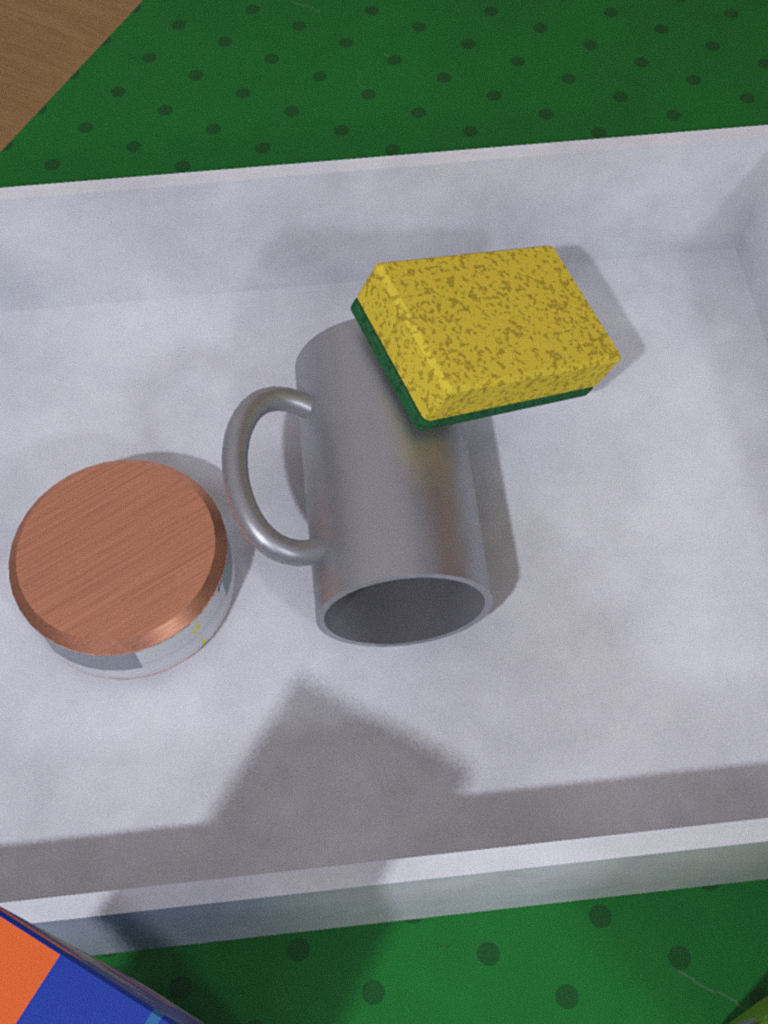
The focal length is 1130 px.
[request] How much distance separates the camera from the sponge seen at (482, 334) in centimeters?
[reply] 42.5 cm.
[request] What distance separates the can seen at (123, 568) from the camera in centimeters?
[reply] 43.3 cm or so.
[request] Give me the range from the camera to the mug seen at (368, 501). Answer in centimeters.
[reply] 41.1 cm from the camera.
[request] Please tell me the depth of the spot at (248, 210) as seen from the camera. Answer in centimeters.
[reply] Somewhere near 49.4 cm.
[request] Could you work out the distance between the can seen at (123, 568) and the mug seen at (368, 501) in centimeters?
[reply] Roughly 10.0 cm.
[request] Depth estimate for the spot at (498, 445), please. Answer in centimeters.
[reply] Its depth is about 49.9 cm.
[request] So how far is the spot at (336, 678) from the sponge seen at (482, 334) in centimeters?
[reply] The distance is about 14.6 cm.
